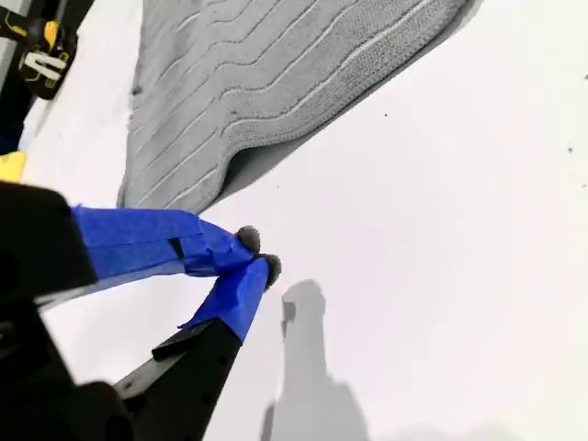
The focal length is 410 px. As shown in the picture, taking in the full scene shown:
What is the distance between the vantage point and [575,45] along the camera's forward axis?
0.367ft

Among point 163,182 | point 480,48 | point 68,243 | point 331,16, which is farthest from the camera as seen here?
point 163,182

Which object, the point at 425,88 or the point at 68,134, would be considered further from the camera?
the point at 68,134

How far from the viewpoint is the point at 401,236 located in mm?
135

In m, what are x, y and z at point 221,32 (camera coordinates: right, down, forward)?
(-0.044, -0.111, 0.246)

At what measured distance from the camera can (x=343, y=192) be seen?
0.157 metres

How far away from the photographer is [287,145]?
18.7 centimetres

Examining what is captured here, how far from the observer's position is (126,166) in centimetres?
31.2

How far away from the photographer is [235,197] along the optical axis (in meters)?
0.205

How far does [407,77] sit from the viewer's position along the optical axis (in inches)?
5.87

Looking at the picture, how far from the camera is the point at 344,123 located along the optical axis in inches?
6.52

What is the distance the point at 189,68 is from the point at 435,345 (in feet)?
0.752

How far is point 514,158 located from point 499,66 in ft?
0.101

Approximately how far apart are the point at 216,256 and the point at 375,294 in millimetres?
54

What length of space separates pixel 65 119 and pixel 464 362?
0.542m

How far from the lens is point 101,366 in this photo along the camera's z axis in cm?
26.2

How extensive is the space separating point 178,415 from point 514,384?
0.080 metres

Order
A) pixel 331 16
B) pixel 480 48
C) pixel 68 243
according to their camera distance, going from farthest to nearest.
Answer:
pixel 331 16 → pixel 480 48 → pixel 68 243

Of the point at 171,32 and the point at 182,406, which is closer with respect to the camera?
the point at 182,406

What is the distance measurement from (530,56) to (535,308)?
0.071 meters

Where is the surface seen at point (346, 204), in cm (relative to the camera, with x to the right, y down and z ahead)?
(1.9, -0.6, 15.4)

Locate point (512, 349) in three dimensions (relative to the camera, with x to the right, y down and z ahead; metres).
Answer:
(0.054, 0.033, 0.105)

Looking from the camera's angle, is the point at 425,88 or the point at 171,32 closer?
the point at 425,88
